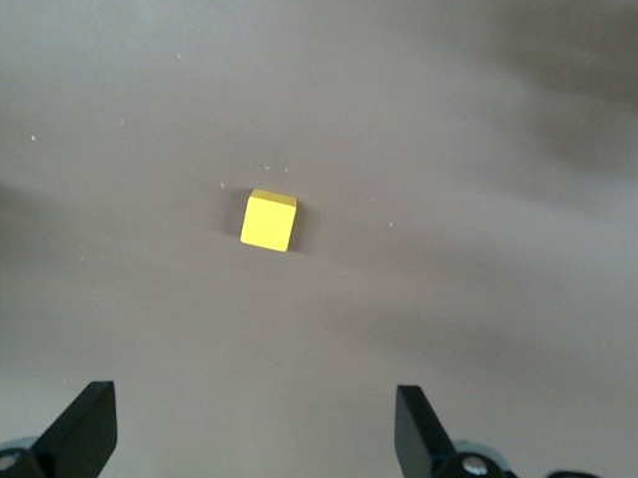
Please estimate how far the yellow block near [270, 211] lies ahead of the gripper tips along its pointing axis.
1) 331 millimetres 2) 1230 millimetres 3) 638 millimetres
1

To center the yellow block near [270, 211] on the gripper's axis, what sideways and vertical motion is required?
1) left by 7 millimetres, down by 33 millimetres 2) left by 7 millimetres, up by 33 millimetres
2

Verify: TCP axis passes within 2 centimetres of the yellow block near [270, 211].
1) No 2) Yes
1

